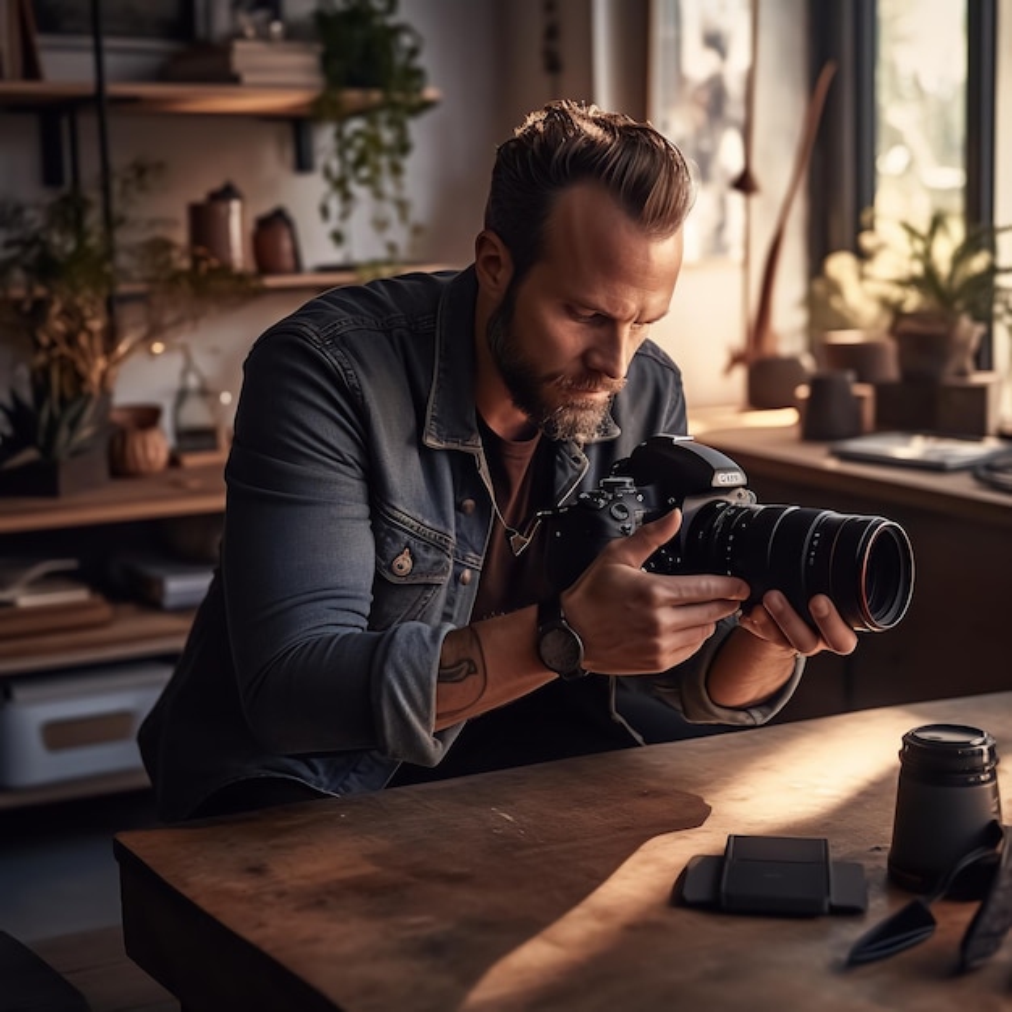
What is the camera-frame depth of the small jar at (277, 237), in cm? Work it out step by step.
Opposite edges: (276, 207), (276, 275)
Physical span across the view: about 13.4 cm
Span in pixels = 275 - 207 = 68 px
Focal length: about 1680 px
Depth = focal length * physical span / span in pixels = 1680 * 13.4 / 68 = 331.1 cm
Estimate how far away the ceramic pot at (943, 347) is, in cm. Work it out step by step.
Opposite edges: (893, 333), (983, 333)
Physical span across the view: about 15.9 cm
Span in pixels = 983 - 893 = 90 px
Depth = focal length * physical span / span in pixels = 1680 * 15.9 / 90 = 296.8 cm
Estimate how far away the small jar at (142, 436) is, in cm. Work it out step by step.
Opposite edges: (138, 403), (138, 476)
Physical span across the view: about 13.8 cm
Span in pixels = 476 - 403 = 73 px
Depth = focal length * physical span / span in pixels = 1680 * 13.8 / 73 = 317.6 cm
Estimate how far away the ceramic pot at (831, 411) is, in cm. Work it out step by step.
Opposite edges: (831, 372), (831, 441)
Physical span across the view: about 12.1 cm
Span in pixels = 441 - 372 = 69 px
Depth = focal length * physical span / span in pixels = 1680 * 12.1 / 69 = 294.6 cm
